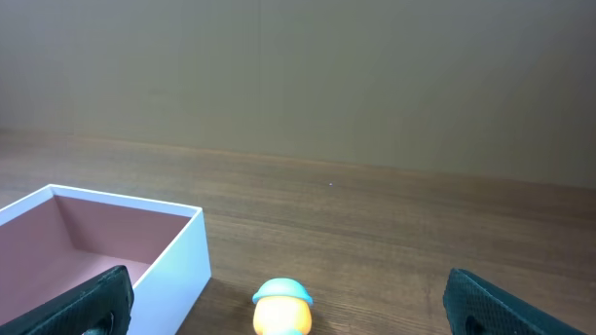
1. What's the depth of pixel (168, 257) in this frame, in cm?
Around 25.9cm.
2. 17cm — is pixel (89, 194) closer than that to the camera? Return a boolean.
False
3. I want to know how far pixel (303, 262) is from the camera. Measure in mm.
Around 378mm.
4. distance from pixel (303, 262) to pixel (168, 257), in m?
Around 0.169m.
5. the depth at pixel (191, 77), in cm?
Around 62.1cm.
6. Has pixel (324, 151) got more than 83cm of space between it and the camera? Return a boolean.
False
